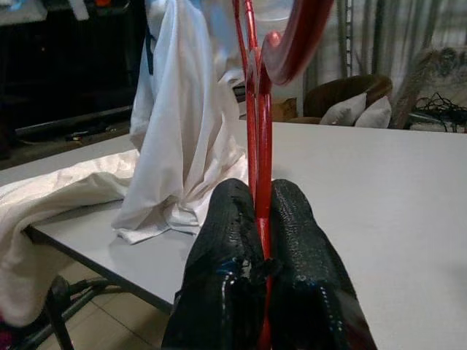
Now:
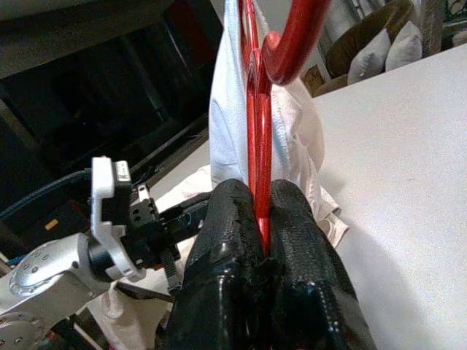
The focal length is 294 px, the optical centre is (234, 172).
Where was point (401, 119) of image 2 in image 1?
[372, 172]
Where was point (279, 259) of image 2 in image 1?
on the gripper
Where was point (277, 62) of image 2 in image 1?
on the gripper
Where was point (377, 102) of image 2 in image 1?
[352, 149]
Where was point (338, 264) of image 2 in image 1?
on the gripper
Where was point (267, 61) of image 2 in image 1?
on the gripper
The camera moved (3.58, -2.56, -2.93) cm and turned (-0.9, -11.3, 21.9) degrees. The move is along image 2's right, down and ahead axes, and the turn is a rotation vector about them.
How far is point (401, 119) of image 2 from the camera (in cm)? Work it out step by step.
In image 1: (372, 172)
Lens distortion: small
With the camera's turn undone = (372, 172) rotated by (0.9, 11.3, -21.9) degrees = (437, 97)
Disparity in x = 437 - 401 = 36 px
Pixels from centre = 437 - 234 = 203 px
Depth = (focal length * move right - pixels from centre * move ahead) / disparity = (294 * 3.58 - 203 * (-2.93)) / 36 = (1052.52 - (-594.79)) / 36 = 1647.31 / 36 = 45.8 cm
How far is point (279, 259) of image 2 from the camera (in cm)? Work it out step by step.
In image 1: it moves with the camera, so can't triangulate
Depth ≈ 6.2 cm
